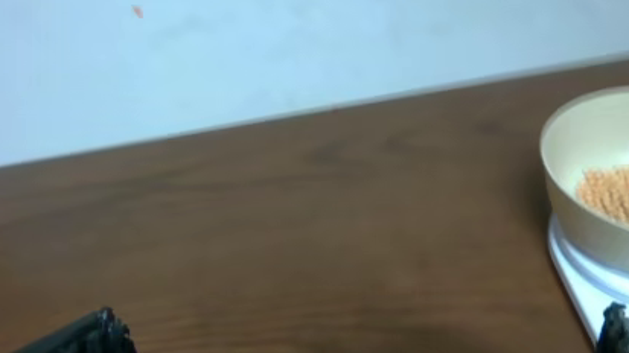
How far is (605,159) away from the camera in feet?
1.30

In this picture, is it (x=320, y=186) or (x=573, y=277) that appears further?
(x=320, y=186)

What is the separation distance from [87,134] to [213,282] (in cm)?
32.8

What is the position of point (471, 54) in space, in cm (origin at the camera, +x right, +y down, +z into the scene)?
(19.5, -15.3, 59.7)

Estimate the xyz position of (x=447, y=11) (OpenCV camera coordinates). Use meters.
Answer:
(0.155, -0.194, 0.563)

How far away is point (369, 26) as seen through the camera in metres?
0.57

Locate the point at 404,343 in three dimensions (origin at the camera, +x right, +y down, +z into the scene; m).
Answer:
(0.067, 0.124, 0.365)

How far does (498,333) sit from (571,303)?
62 mm

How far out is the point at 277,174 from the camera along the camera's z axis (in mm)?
556

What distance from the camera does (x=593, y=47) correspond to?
592 mm

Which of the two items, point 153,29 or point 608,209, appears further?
point 153,29

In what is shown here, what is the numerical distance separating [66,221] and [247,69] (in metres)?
0.26

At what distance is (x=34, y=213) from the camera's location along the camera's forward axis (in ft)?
1.94

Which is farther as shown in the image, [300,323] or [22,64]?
[22,64]

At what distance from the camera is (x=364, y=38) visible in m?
0.58

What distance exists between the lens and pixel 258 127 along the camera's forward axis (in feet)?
2.11

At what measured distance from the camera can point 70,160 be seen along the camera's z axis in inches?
26.44

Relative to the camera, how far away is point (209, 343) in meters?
0.40

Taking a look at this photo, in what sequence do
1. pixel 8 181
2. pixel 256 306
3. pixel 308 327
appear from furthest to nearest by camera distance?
pixel 8 181, pixel 256 306, pixel 308 327

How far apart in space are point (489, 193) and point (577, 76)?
0.24 meters

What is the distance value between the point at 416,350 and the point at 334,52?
0.37 m

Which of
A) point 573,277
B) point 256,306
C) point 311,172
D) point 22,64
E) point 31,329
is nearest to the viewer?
point 573,277

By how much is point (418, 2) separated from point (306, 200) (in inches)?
10.30
